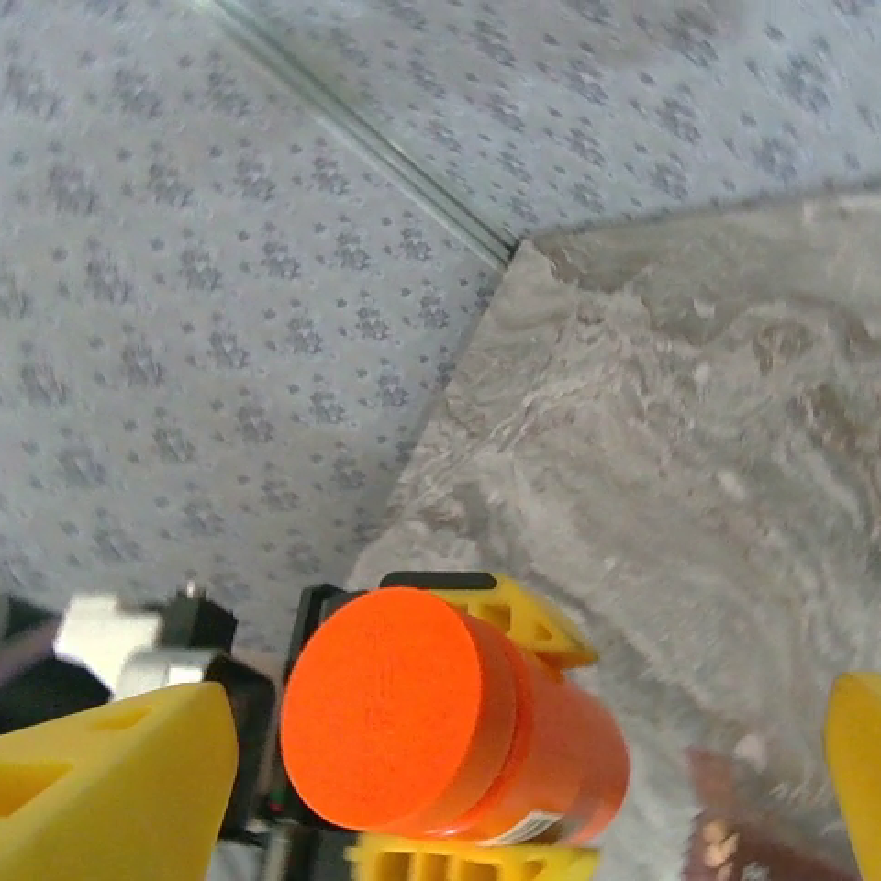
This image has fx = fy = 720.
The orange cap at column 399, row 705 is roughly 2 in across.
